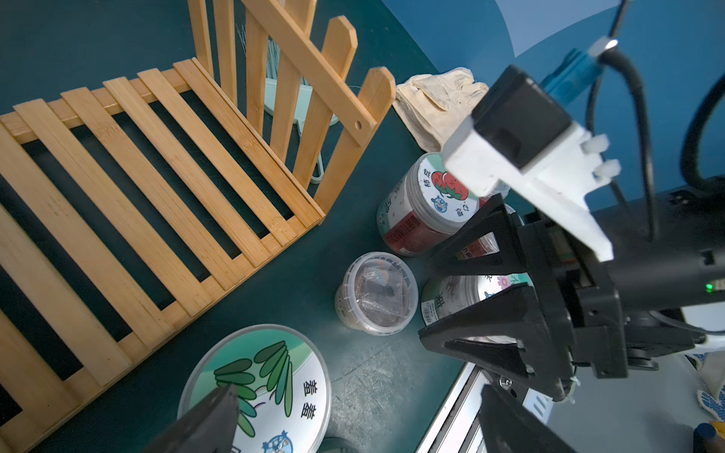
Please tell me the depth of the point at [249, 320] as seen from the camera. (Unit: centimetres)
Somewhere near 22.2 cm.
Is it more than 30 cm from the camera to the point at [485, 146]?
no
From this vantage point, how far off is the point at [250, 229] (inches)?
Close to 9.2 in.
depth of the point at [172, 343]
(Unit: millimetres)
Depth: 195 mm.
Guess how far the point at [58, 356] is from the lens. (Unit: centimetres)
Depth: 16.5 cm.
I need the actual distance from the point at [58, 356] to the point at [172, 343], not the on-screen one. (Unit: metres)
I'd say 0.065 m.
